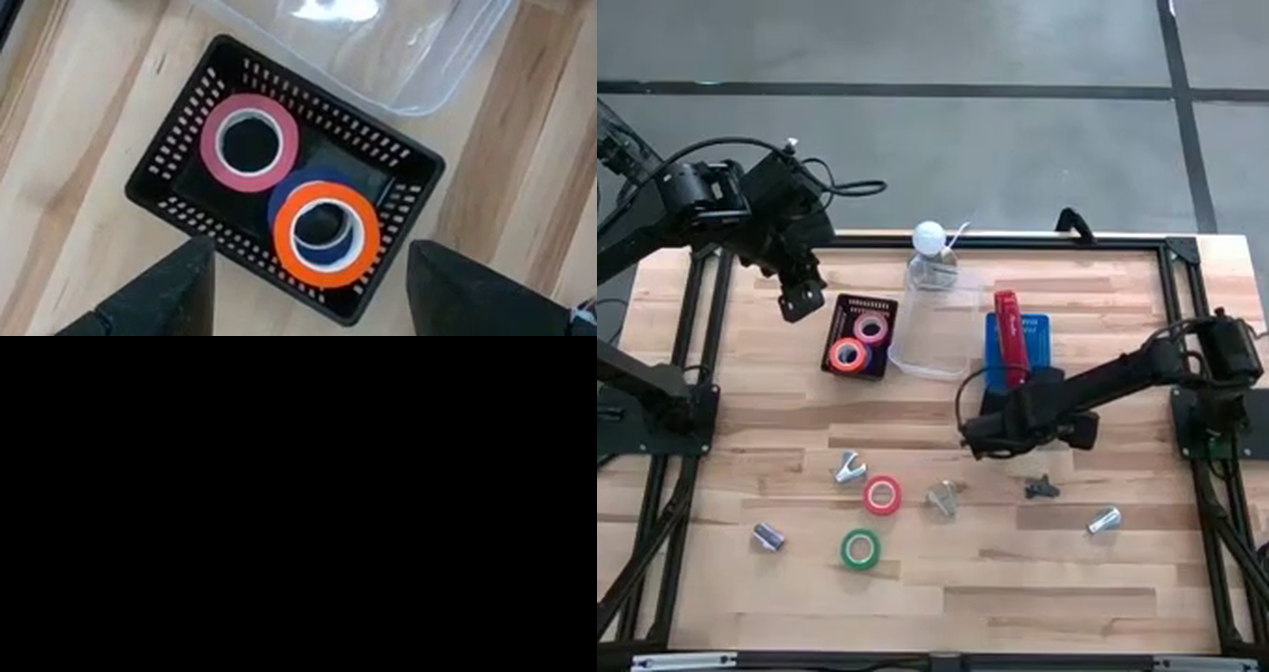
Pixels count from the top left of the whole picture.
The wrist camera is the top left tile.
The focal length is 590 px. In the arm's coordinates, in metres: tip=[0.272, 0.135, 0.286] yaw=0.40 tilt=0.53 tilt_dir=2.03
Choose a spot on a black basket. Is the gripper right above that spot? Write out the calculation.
Black basket: pixel (176, 152)
Where the gripper would land: (296, 283)
Offset right in the picture ≈ -0.074 m
Offset up in the picture ≈ 0.080 m
Picture right, in the arm's axes = (cos(yaw), sin(yaw)) = (cos(0.40), sin(0.40)) = (0.921, 0.389)
Picture up, in the arm's axes = (-sin(yaw), cos(yaw)) = (-0.389, 0.921)
Move = offset right · picture right + offset up · picture up = -0.074 · (0.921, 0.389) + 0.080 · (-0.389, 0.921) = (-0.099, 0.045) m
New position = tip + move = (0.272, 0.135) + (-0.099, 0.045) = (0.173, 0.180) m
Distance to move = √((-0.099)² + 0.045²) = 0.109 m
Lined up (within 0.02 m)? 0.109 ≥ 0.02, so no
